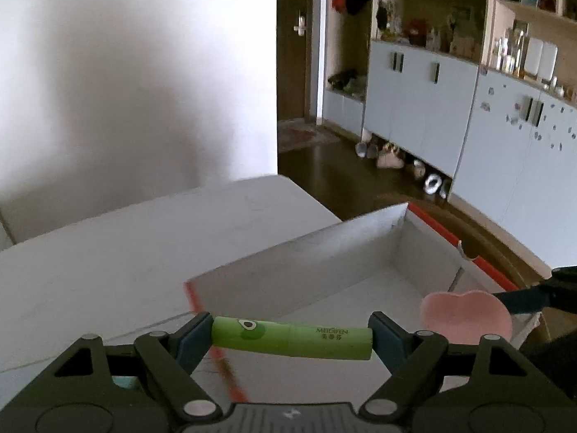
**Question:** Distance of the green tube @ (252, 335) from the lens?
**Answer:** ~12 centimeters

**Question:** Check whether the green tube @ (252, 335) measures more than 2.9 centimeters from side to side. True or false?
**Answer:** False

